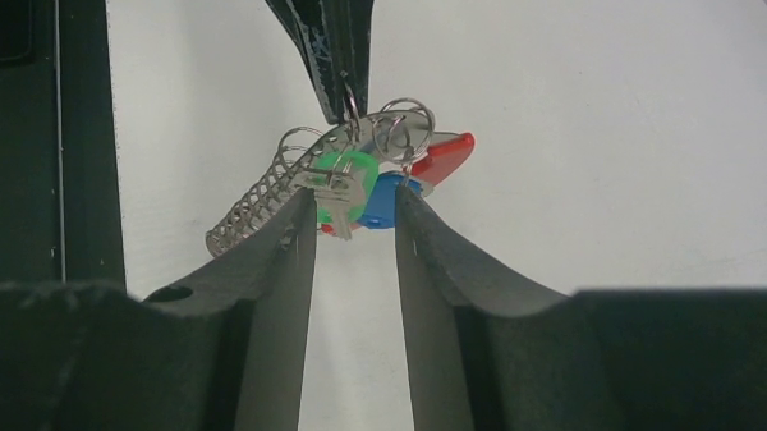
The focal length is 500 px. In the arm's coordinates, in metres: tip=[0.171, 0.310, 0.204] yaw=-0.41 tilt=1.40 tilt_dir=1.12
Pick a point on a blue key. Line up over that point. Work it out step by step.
Blue key: at (385, 186)
Going straight down, the gripper lands at: (294, 316)
Gap right in the picture ≈ 0.018 m
Gap up in the picture ≈ 0.020 m
Picture right, in the arm's axes = (cos(yaw), sin(yaw)) = (cos(-0.41), sin(-0.41)) = (0.917, -0.399)
Picture up, in the arm's axes = (-sin(yaw), cos(yaw)) = (0.399, 0.917)
Move = gap right · picture right + gap up · picture up = 0.018 · (0.917, -0.399) + 0.020 · (0.399, 0.917) = (0.024, 0.011) m
Goal = tip + move = (0.171, 0.310) + (0.024, 0.011) = (0.195, 0.321) m
Distance to move = √(0.024² + 0.011²) = 0.026 m
Lined up before moving (within 0.02 m)? 0.026 ≥ 0.02, so no
